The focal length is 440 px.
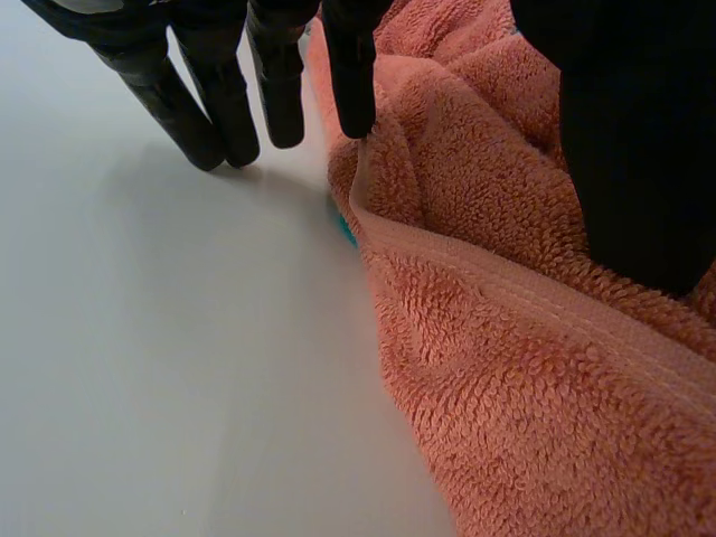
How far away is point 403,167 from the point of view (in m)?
0.15

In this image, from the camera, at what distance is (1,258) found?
0.461 ft

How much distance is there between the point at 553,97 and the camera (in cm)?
12.6

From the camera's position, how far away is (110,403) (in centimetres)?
12.5

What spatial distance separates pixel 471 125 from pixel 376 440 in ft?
0.34

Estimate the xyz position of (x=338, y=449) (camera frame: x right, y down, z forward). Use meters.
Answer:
(-0.006, 0.052, 0.129)

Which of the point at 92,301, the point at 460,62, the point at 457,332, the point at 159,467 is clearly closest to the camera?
the point at 457,332

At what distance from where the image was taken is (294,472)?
0.405 ft

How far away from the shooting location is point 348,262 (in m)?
0.16

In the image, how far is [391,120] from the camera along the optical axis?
16.3 cm

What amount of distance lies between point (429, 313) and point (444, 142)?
0.07 metres

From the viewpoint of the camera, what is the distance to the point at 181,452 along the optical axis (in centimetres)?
12.2

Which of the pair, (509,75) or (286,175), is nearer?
(509,75)

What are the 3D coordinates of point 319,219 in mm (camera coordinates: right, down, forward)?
(-16, -21, 173)

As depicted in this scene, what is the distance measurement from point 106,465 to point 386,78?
197 mm

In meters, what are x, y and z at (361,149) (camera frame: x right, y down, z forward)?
(0.001, -0.045, 0.159)

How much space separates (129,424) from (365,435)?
6.8cm

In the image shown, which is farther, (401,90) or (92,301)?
(401,90)

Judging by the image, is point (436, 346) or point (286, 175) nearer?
point (436, 346)

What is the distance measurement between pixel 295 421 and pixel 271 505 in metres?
0.02

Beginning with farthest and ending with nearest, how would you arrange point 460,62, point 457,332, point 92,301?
point 460,62 > point 92,301 > point 457,332

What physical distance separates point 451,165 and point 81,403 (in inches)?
5.14

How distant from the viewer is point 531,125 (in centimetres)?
13.2
